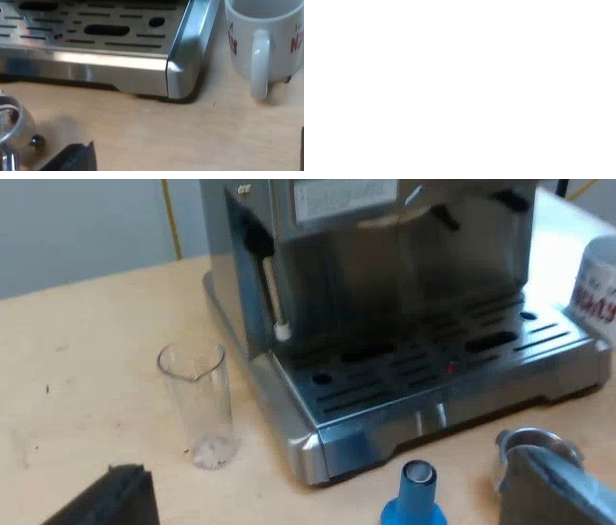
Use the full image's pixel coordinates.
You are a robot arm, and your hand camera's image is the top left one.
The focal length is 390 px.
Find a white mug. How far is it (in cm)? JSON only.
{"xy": [266, 22], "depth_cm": 36.9}
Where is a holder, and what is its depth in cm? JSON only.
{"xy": [1, 125], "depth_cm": 39.2}
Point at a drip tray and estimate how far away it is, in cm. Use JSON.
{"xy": [81, 29], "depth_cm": 45.8}
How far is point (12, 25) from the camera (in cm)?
48.2
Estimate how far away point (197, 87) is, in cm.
44.9
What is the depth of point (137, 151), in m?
0.402
